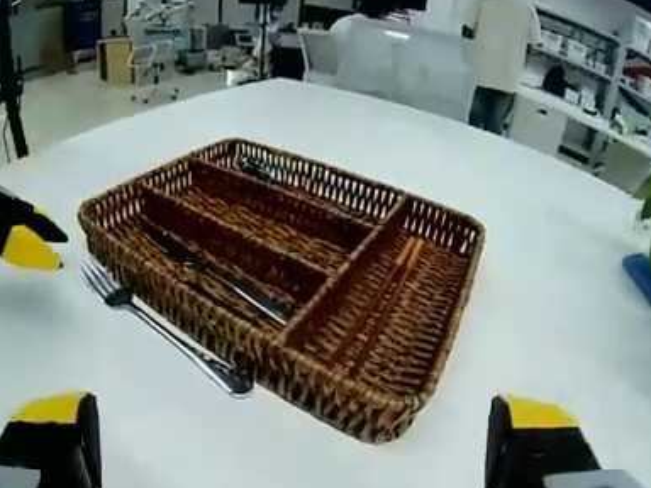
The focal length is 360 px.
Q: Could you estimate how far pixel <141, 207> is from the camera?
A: 273mm.
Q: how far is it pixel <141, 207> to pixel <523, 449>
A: 301mm.
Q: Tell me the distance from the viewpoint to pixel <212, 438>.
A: 160mm.
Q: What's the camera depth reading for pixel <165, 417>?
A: 162mm.
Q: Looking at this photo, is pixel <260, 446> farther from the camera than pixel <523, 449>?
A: Yes.
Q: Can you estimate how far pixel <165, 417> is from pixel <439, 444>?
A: 149mm.
